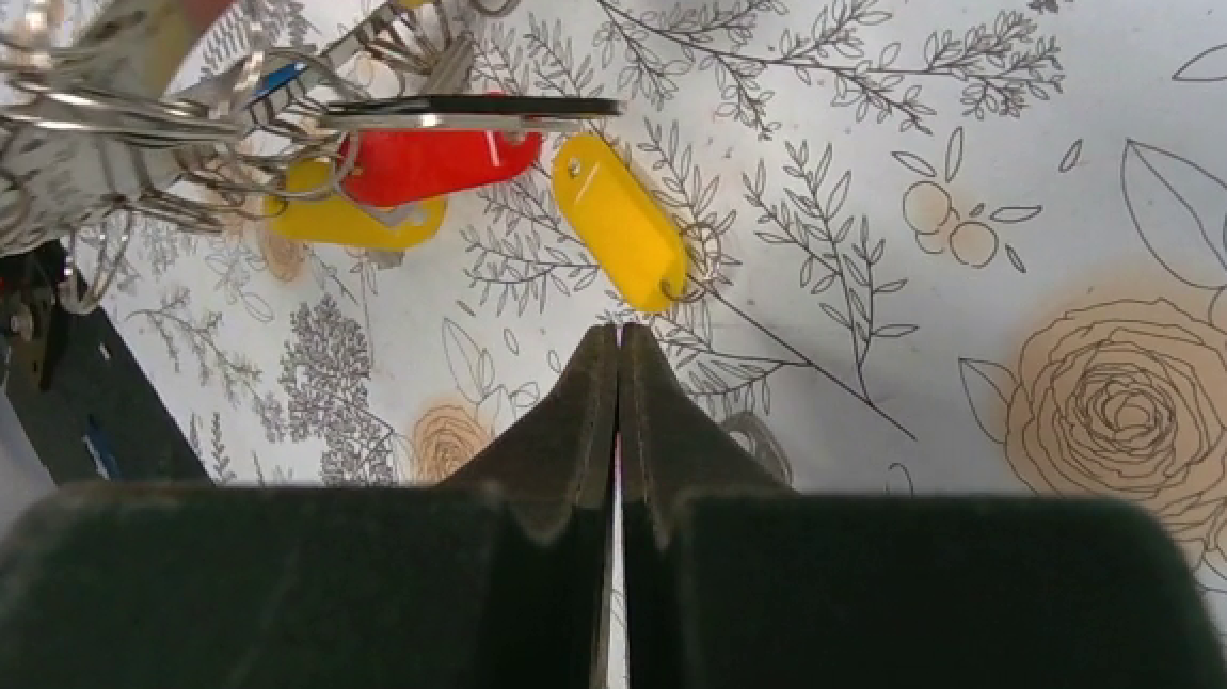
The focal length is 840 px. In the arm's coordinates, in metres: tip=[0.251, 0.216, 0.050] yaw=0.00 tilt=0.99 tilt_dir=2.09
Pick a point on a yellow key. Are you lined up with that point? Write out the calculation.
Yellow key: pixel (607, 205)
Spot straight below the gripper: (732, 316)
Error right in the image ≈ -0.030 m
Error up in the image ≈ 0.023 m
Image right, in the arm's axes = (cos(yaw), sin(yaw)) = (cos(0.00), sin(0.00)) = (1.000, 0.000)
Image up, in the arm's axes = (-sin(yaw), cos(yaw)) = (0.000, 1.000)
Move = error right · image right + error up · image up = -0.030 · (1.000, 0.000) + 0.023 · (0.000, 1.000) = (-0.030, 0.023) m
Target = tip + move = (0.251, 0.216) + (-0.030, 0.023) = (0.221, 0.239) m
Length of the move = √((-0.030)² + 0.023²) = 0.038 m
Lined up (within 0.02 m)? 0.038 ≥ 0.02, so no
